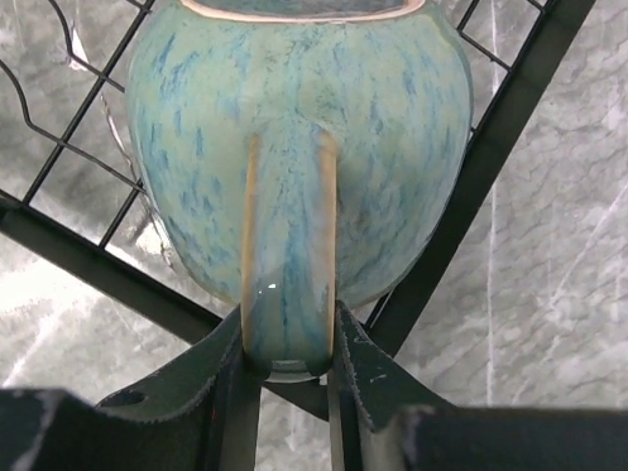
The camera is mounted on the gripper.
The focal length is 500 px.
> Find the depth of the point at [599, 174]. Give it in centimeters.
Its depth is about 26.9 cm.
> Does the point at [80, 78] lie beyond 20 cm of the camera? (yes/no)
Yes.
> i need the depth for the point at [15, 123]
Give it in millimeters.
I'd estimate 238 mm.
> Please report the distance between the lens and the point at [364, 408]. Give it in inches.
Somewhere near 2.7 in.
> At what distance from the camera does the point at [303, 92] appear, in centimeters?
11.6 cm from the camera.
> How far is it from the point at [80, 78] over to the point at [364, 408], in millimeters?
232 mm
